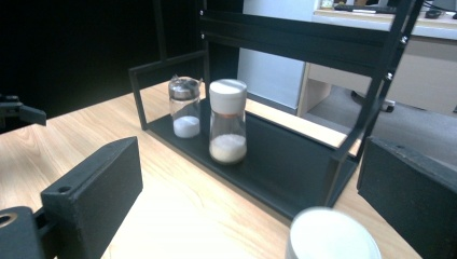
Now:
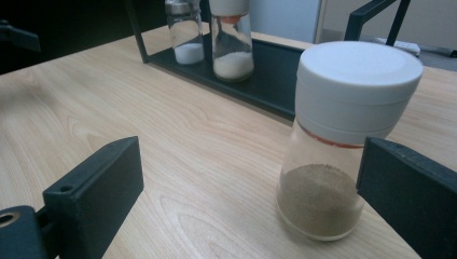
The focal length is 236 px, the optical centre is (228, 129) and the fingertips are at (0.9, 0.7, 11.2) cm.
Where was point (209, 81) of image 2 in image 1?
[205, 162]
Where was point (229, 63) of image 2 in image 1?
[224, 149]
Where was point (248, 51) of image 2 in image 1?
[242, 140]
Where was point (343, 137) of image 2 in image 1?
out of view
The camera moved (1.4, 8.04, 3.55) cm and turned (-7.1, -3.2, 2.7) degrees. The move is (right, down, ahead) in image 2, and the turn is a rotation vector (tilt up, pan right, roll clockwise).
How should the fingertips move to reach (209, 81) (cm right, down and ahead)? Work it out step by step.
In image 1: (205, 162)
Lens distortion: small
Without the rotation = (205, 162) rotated by (7.1, 3.2, -2.7) degrees = (219, 133)
Disparity in y = 133 - 81 = 52 px
Pixels from centre = 133 - 129 = 4 px
Depth = (focal length * move down - pixels from centre * move ahead) / disparity = (236 * 8.04 - 4 * 3.55) / 52 = (1897.44 - 14.2) / 52 = 1883.24 / 52 = 36.2 cm
Right of the camera = (x - centre x) * depth / focal length = (209 - 228) * 36.2 / 236 = -2.9 cm
Down from the camera = (y - centre y) * depth / focal length = (81 - 129) * 36.2 / 236 = -7.4 cm
Offset = (right, down, depth) - fingertips = (-2.9, -7.4, 36.2) - (0.9, 0.7, 11.2) = (-3.8, -8.1, 25.0) cm
If I closed now, would that point be between the fingertips? no
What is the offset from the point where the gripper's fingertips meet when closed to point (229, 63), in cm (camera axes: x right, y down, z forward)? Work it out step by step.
In image 1: (224, 149)
Lens distortion: small
Without the rotation = (224, 149) rotated by (7.1, 3.2, -2.7) degrees = (237, 120)
Disparity in y = 120 - 63 = 57 px
Pixels from centre = 120 - 129 = -9 px
Depth = (focal length * move down - pixels from centre * move ahead) / disparity = (236 * 8.04 - (-9) * 3.55) / 57 = (1897.44 - (-31.95)) / 57 = 1929.39 / 57 = 33.8 cm
Right of the camera = (x - centre x) * depth / focal length = (229 - 228) * 33.8 / 236 = 0.1 cm
Down from the camera = (y - centre y) * depth / focal length = (63 - 129) * 33.8 / 236 = -9.5 cm
Offset = (right, down, depth) - fingertips = (0.1, -9.5, 33.8) - (0.9, 0.7, 11.2) = (-0.8, -10.2, 22.6) cm
If I closed now, would that point be between the fingertips? no
